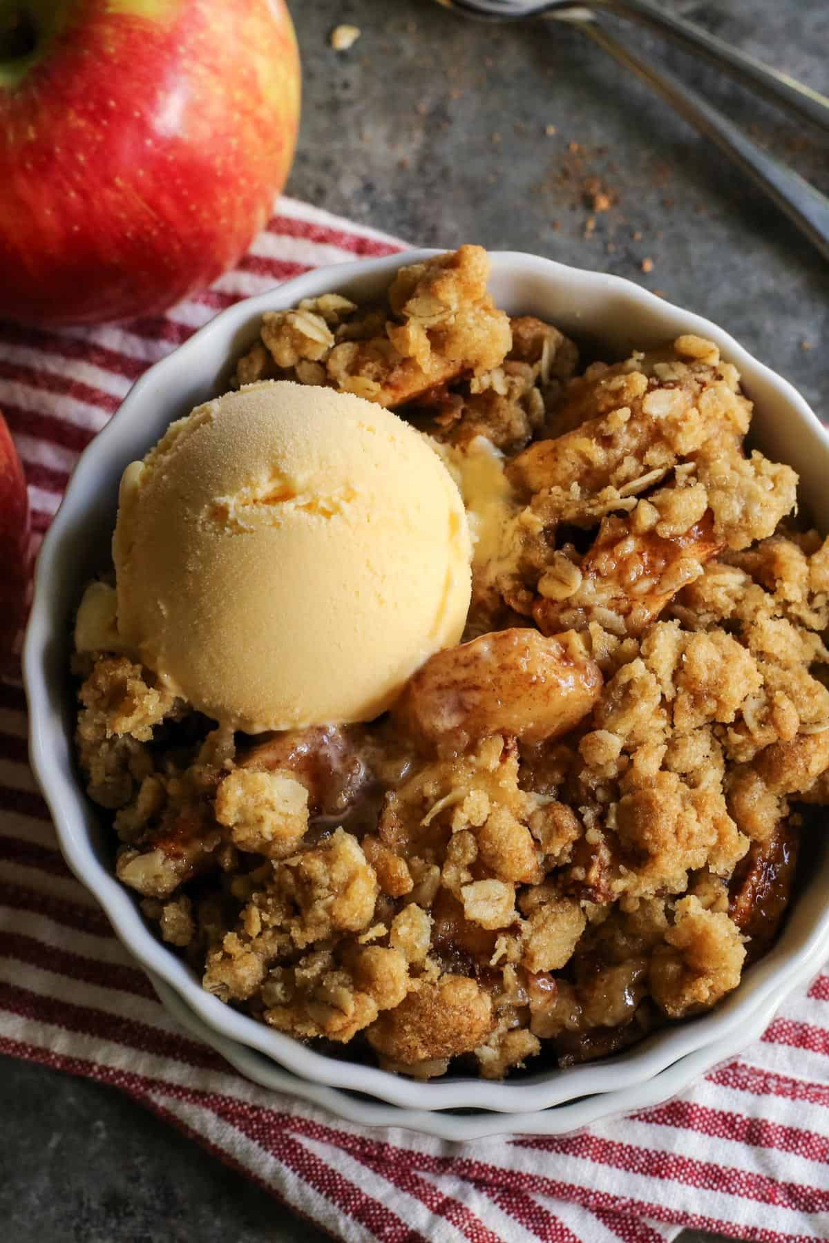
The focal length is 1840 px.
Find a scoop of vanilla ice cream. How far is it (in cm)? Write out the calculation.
Pixel: (290, 557)
Opposite edges: (116, 579), (469, 534)
Apparent span = √((469 − 116)² + (579 − 534)²) = 356 px
True span ≈ 5.2 cm
Distance from the camera = focal length × true span ÷ apparent span = 1840 × 5.2 ÷ 356 = 26.9 cm
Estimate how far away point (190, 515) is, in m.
0.27
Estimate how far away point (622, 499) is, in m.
0.28
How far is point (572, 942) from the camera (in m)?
0.27
